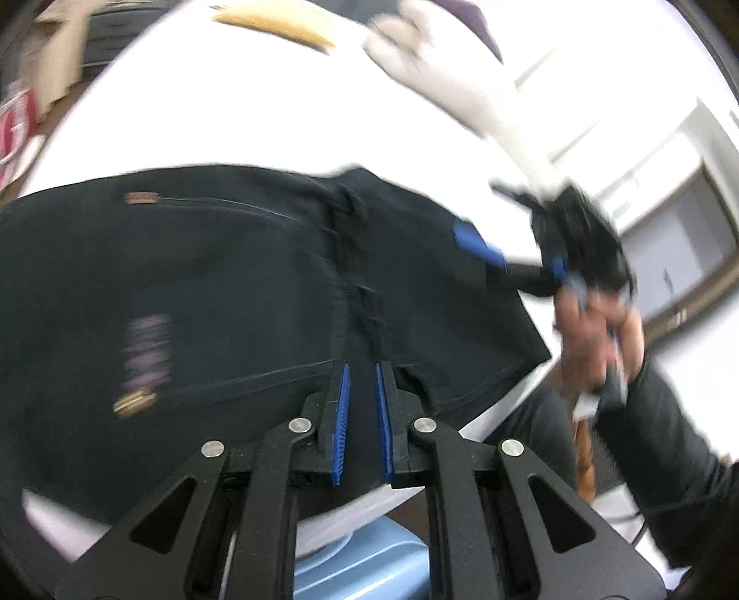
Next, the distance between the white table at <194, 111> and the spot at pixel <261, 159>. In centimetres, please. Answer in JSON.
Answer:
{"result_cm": 13.0}
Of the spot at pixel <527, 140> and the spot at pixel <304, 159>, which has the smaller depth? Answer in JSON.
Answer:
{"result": "spot at pixel <304, 159>"}
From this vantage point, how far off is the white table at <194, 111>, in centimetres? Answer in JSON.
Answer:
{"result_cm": 24.3}
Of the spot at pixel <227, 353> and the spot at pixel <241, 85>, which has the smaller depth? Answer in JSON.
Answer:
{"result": "spot at pixel <227, 353>"}
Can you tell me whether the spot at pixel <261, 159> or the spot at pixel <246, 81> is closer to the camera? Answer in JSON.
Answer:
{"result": "spot at pixel <261, 159>"}
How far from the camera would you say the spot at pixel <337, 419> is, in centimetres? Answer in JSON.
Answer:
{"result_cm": 8.7}
